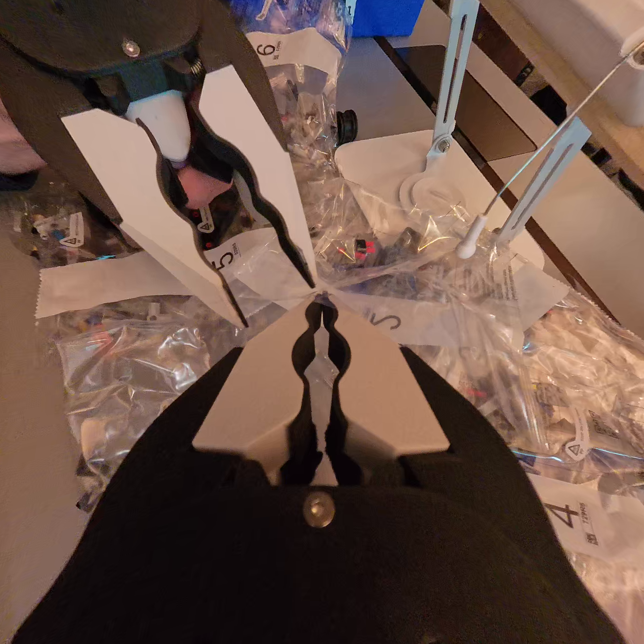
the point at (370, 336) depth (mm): 101
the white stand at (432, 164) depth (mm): 319
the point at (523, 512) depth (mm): 53
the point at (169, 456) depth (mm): 61
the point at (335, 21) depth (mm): 297
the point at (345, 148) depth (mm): 317
